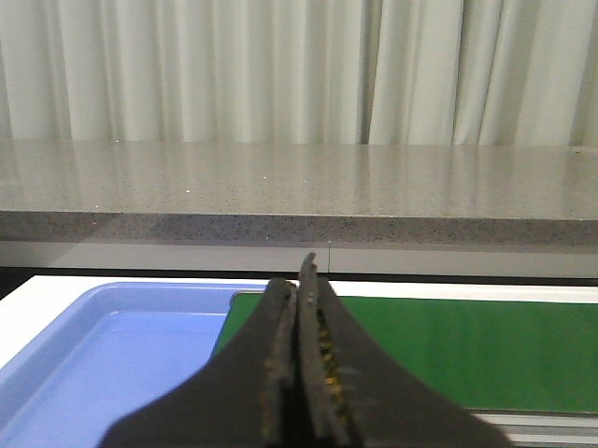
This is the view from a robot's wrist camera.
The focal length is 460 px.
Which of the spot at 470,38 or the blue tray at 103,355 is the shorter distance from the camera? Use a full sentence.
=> From the camera's viewpoint, the closer of the spot at 470,38 and the blue tray at 103,355 is the blue tray at 103,355.
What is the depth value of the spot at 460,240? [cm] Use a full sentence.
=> The range from the camera to the spot at 460,240 is 58.9 cm.
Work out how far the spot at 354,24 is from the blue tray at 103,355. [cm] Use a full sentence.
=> The vector from the spot at 354,24 to the blue tray at 103,355 has a length of 79.4 cm.
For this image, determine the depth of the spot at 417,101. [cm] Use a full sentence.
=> Along the camera's viewing axis, the spot at 417,101 is 97.5 cm out.
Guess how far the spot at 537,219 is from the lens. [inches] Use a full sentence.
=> In camera coordinates, the spot at 537,219 has a depth of 22.6 in.
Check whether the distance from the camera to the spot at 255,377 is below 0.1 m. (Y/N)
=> Y
